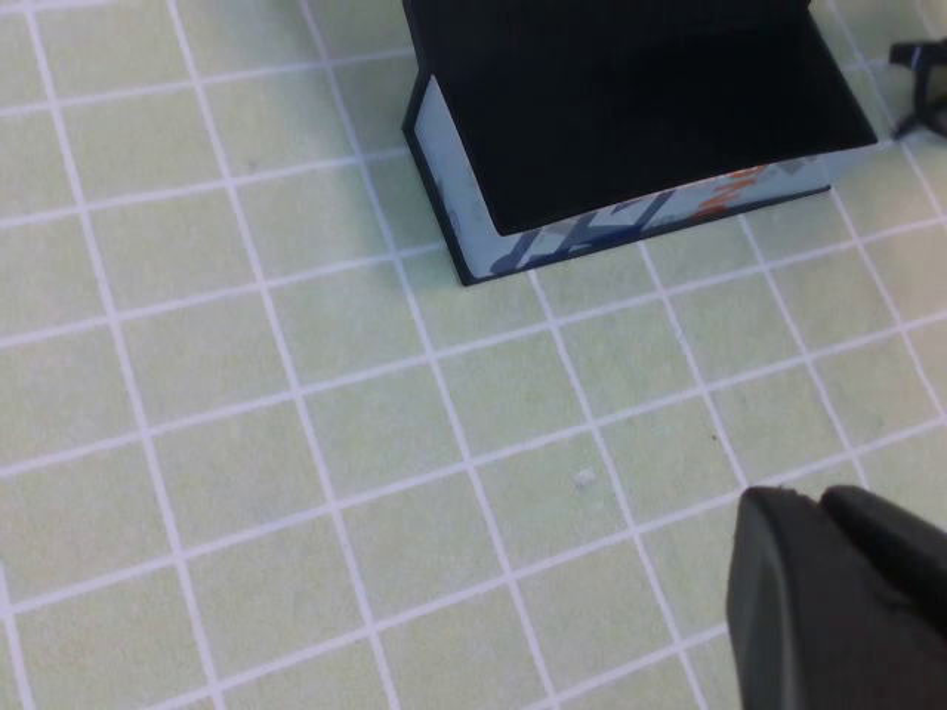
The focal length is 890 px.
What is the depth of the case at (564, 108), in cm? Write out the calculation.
Real size ≈ 16.5 cm
Edge pixels: (409, 150), (823, 40)
Apparent size = √((823 - 409)² + (150 - 40)²) = 428 px
Depth = focal length × real size / apparent size = 890 × 16.5 / 428 = 34.3 cm
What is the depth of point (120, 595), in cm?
26.7
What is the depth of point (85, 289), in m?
0.296
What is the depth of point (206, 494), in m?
0.283
